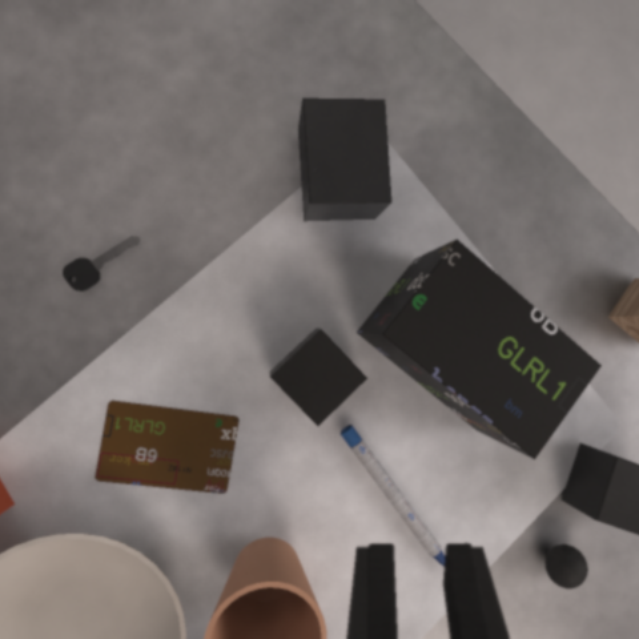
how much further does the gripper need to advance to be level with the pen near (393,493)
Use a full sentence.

The along-axis distance from the fingertips to the pen near (393,493) works out to 20.6 cm.

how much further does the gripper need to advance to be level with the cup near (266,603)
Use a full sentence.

The along-axis distance from the fingertips to the cup near (266,603) works out to 16.3 cm.

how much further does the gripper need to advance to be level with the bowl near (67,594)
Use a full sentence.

The along-axis distance from the fingertips to the bowl near (67,594) works out to 15.1 cm.

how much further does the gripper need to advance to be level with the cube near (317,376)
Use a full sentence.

The along-axis distance from the fingertips to the cube near (317,376) works out to 20.7 cm.

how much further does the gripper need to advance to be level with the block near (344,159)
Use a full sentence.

The along-axis distance from the fingertips to the block near (344,159) works out to 26.1 cm.

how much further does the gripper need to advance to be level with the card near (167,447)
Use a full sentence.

The along-axis distance from the fingertips to the card near (167,447) works out to 20.5 cm.

